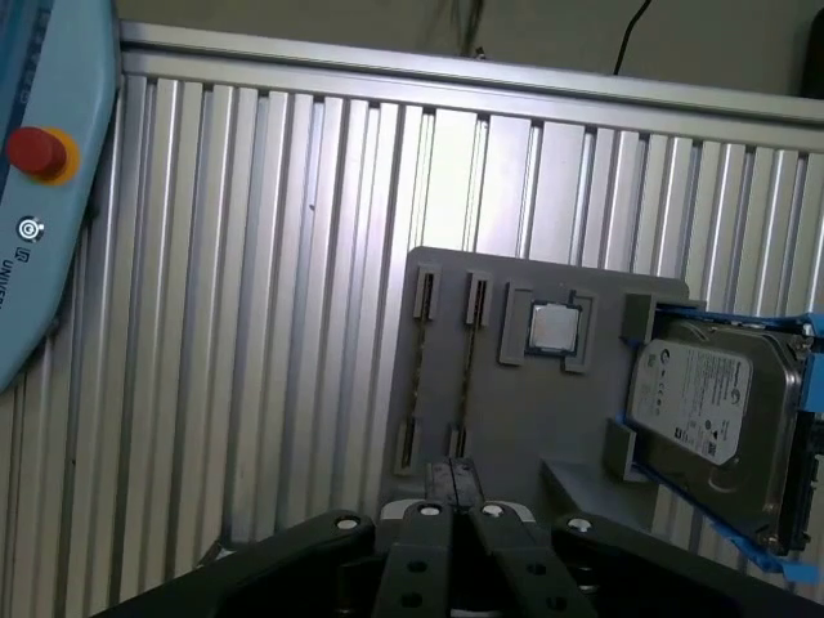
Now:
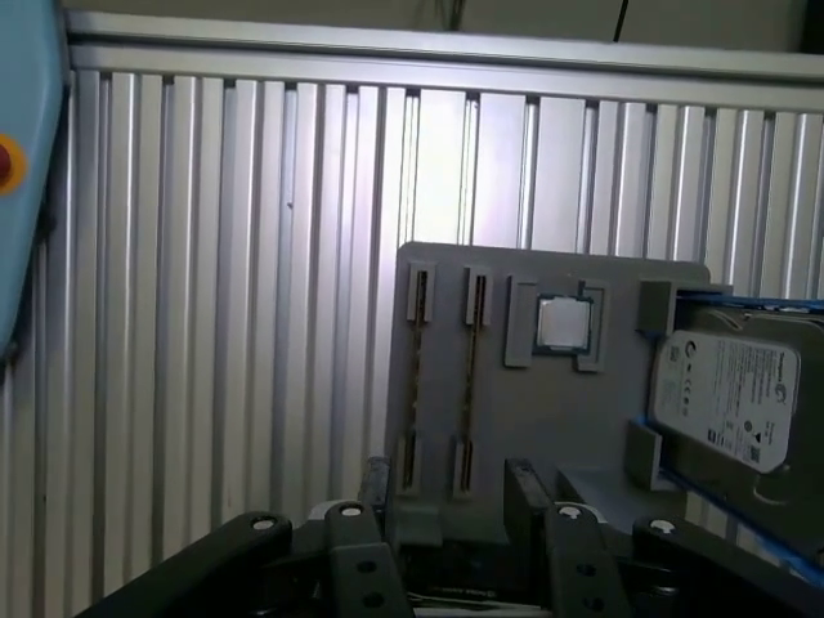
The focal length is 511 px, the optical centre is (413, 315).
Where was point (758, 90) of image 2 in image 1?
[742, 126]
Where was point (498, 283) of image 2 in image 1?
[497, 288]
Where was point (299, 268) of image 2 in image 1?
[317, 264]
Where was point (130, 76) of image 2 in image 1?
[174, 83]
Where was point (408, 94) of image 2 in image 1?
[425, 112]
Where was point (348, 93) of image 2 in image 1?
[370, 108]
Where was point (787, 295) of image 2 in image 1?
[758, 312]
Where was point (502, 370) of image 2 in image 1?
[497, 366]
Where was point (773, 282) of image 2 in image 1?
[746, 300]
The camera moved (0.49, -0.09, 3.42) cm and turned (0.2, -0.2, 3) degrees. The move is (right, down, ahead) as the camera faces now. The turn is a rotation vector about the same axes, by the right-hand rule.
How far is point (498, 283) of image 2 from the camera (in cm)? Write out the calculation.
Match in image 1: (497, 288)
Lens distortion: small
Without the rotation = (497, 288) rotated by (-0.2, 0.2, -3) degrees = (497, 285)
Parallax in y = 285 - 283 = 2 px, too small to triangulate
Depth ~ 32.6 cm
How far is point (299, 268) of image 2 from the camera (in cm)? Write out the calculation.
Match in image 1: (317, 264)
Lens distortion: small
Without the rotation = (317, 264) rotated by (-0.2, 0.2, -3) degrees = (316, 271)
Parallax in x = 316 - 299 = 17 px
Pixels from centre = 316 - 413 = -97 px
Depth = (focal length * move right - pixels from centre * move ahead) / parallax = (511 * 0.49 - (-97) * 3.42) / 17 = (250.39 - (-331.74)) / 17 = 582.13 / 17 = 34.2 cm
